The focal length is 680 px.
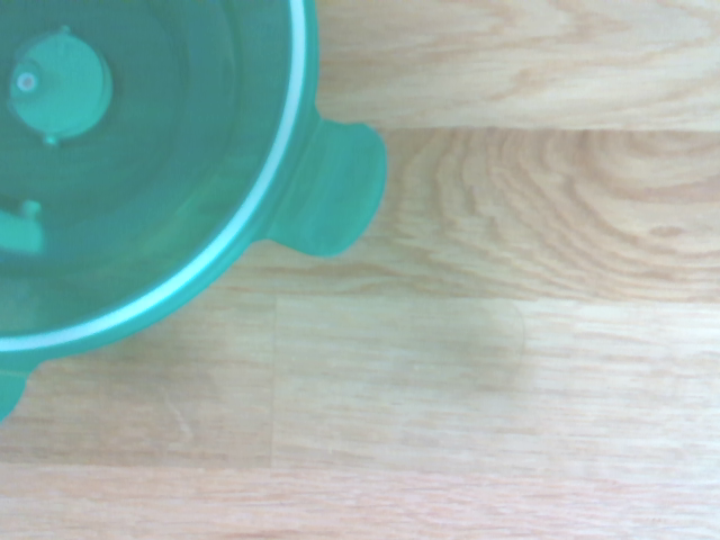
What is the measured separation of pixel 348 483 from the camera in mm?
164
